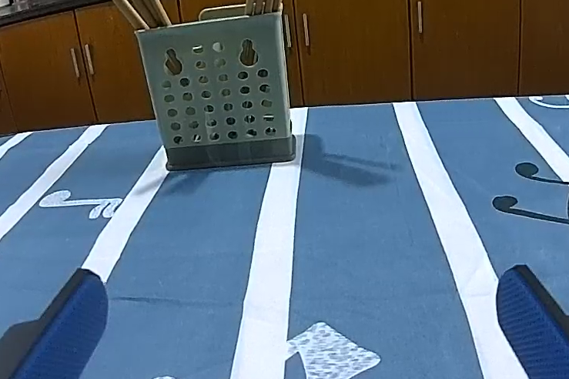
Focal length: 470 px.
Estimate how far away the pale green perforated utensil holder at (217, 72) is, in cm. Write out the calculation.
Actual span ≈ 12.9 cm
Opposite edges: (150, 94), (286, 80)
Span in the image = √((286 − 150)² + (94 − 80)²) = 137 px
Distance from the camera = focal length × actual span / span in the image = 470 × 12.9 / 137 = 44.3 cm
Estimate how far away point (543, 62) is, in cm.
157.9
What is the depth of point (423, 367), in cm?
22.0
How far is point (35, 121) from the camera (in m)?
1.615
